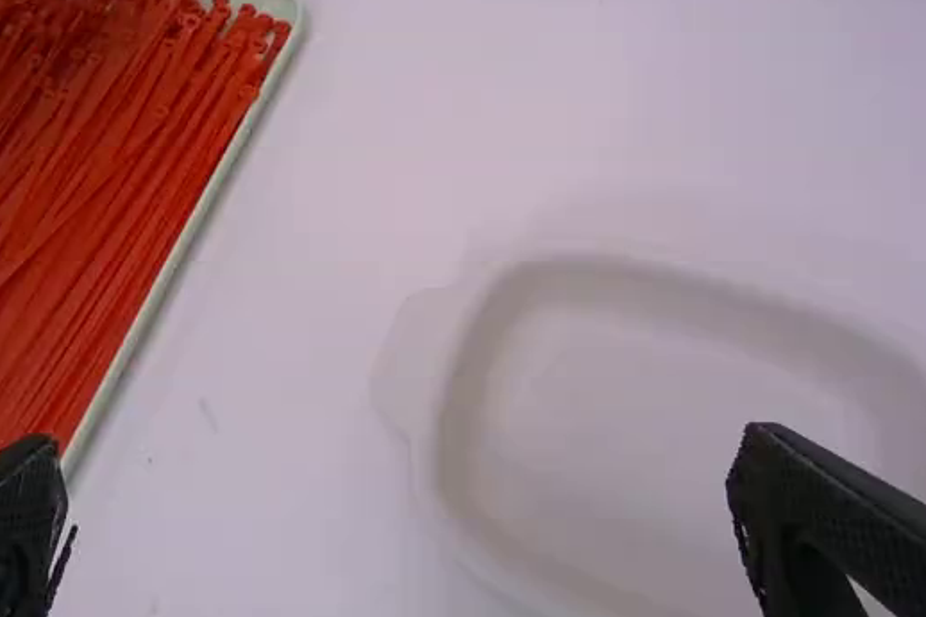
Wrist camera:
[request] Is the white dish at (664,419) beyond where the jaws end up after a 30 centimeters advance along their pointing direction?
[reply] no
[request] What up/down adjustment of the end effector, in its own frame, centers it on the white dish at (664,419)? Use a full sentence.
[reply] The TCP, moving up or down in the end effector's frame to center on the white dish at (664,419), needs to go 13.7 centimeters down.
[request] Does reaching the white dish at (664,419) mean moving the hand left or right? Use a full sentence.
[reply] In this image, the white dish at (664,419) sits on the gripper's right.
